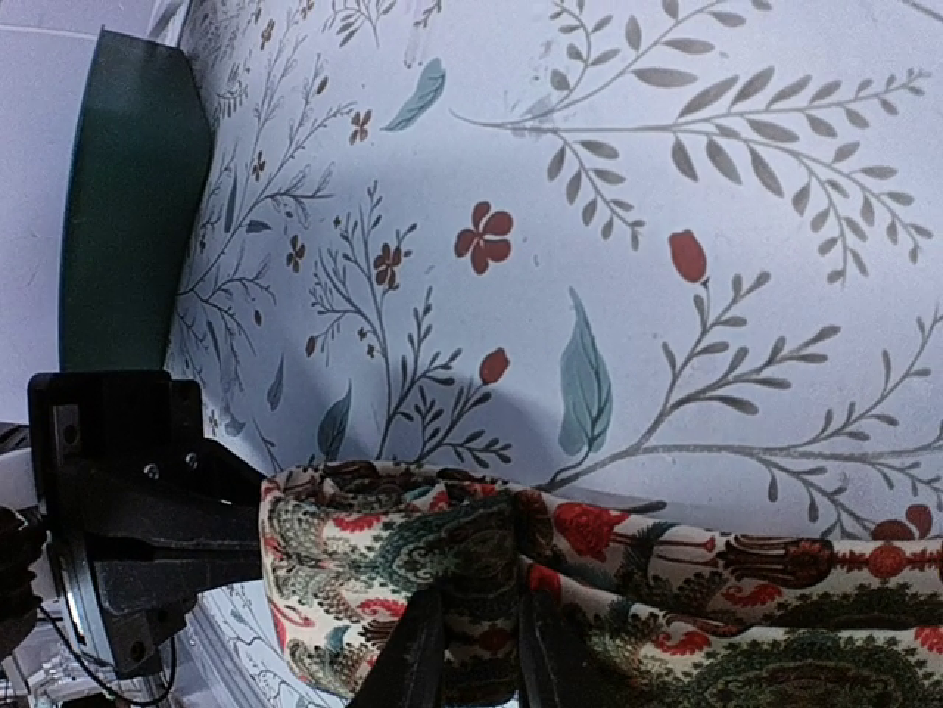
**Question:** On which side, left or right, of the fingers is the fabric near column 699, row 618?
**Answer:** Hmm, right.

